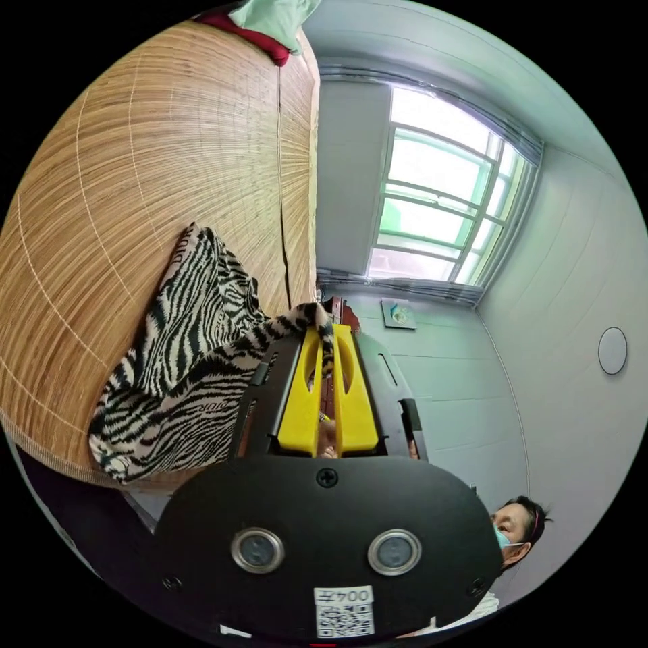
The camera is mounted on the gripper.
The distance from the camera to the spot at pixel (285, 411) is 7 cm.
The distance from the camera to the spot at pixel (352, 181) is 184 cm.
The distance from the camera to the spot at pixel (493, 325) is 253 cm.
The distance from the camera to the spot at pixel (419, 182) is 178 cm.
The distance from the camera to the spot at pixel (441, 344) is 251 cm.
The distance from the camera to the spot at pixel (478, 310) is 297 cm.
